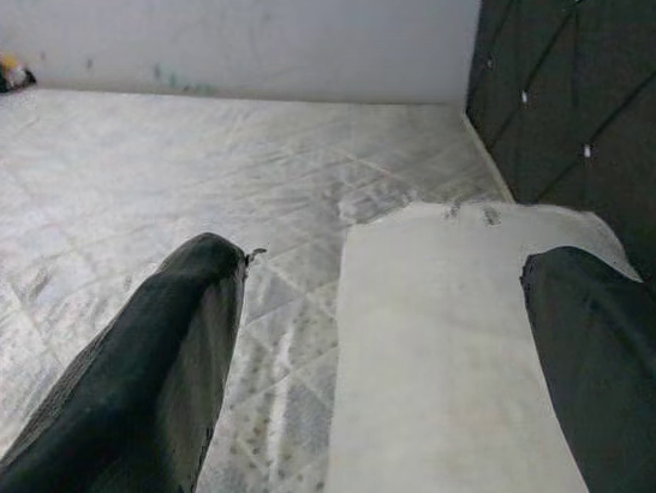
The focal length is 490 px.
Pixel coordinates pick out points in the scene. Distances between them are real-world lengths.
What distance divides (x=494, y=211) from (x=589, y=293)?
1.725 feet

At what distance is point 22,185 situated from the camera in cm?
91.5

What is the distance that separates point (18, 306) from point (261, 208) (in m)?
0.385

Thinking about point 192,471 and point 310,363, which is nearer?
point 192,471

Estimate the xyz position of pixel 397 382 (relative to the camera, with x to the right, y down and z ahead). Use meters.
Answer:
(0.056, 0.109, 0.393)

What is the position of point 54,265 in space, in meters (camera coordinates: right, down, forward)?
(-0.395, 0.027, 0.725)

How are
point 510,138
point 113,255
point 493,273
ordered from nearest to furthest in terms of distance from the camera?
point 493,273 → point 113,255 → point 510,138

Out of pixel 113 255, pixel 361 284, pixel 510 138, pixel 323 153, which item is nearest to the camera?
pixel 361 284

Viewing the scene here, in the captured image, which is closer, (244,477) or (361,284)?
(244,477)

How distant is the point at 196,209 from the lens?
2.815 feet

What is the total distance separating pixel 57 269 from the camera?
717mm

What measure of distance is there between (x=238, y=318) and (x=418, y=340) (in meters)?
0.334

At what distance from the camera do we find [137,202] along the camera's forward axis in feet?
2.864

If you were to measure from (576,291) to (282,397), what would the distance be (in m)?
0.498

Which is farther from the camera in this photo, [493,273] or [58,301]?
[58,301]

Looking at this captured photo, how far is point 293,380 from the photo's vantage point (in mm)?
563

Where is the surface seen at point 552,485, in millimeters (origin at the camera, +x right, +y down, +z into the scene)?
(135, 144, 293)

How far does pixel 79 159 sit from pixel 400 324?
2.762 ft

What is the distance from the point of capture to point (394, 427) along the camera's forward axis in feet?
1.188

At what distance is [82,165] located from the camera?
987 mm

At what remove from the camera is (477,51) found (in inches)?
46.52

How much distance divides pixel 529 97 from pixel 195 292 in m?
0.891

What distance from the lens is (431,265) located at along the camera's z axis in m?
0.497
